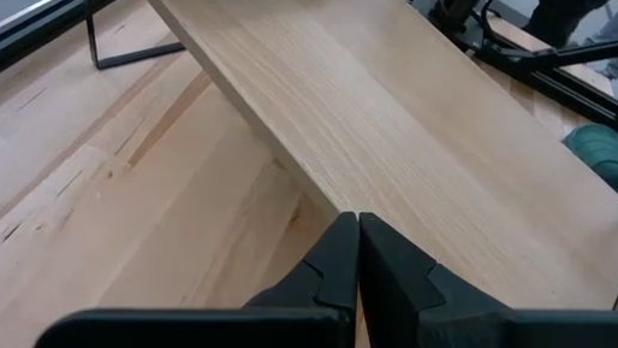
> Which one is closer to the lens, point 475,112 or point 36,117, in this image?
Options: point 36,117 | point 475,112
point 475,112
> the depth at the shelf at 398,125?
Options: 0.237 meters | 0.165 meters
0.237 meters
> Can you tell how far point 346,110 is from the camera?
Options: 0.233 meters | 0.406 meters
0.233 meters
